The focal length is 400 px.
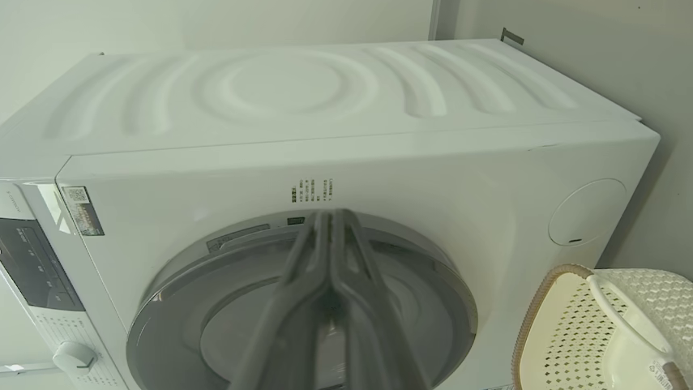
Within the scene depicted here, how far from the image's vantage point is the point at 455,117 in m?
0.492

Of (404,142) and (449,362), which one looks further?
(449,362)

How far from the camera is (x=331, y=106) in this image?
50.3 cm

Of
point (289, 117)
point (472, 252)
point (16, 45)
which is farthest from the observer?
point (16, 45)

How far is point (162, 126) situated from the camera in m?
0.440

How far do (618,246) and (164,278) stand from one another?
1.991ft

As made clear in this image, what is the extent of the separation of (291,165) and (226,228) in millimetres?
108

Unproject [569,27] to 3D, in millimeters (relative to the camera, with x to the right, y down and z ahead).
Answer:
(362, -271, 643)

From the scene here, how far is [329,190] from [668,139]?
424 millimetres

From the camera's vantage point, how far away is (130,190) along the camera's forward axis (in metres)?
0.395

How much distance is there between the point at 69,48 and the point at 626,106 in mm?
1082

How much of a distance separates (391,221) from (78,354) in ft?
1.432

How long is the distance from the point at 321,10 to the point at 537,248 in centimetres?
69.0

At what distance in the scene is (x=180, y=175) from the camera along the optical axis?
15.47 inches

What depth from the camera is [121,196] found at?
39.5 centimetres

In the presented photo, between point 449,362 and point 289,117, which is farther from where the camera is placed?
point 449,362

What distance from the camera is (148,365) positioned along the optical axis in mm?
475

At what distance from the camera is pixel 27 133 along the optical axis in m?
0.433

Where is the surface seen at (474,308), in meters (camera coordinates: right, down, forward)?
(0.167, 0.149, 0.542)

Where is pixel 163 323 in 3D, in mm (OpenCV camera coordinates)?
(-202, 142, 443)

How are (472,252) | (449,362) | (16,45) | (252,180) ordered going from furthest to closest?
(16,45) → (449,362) → (472,252) → (252,180)

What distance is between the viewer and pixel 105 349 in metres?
0.523

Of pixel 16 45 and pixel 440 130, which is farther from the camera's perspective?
pixel 16 45
